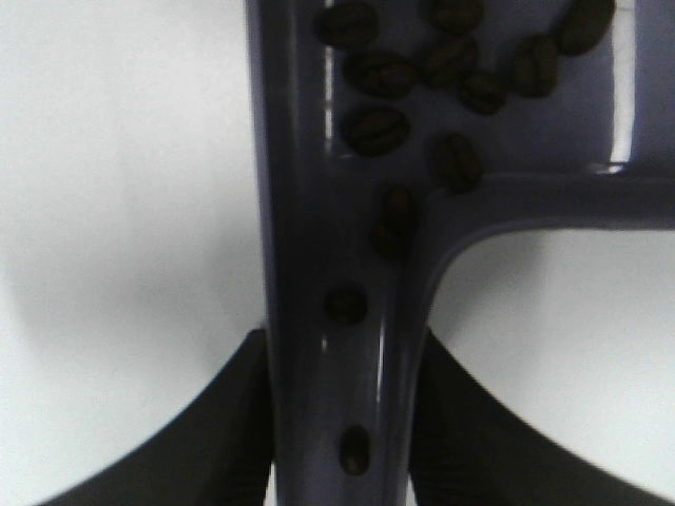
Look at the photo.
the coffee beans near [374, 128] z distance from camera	0.112 m
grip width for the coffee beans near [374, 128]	0.010 m
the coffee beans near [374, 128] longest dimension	0.015 m
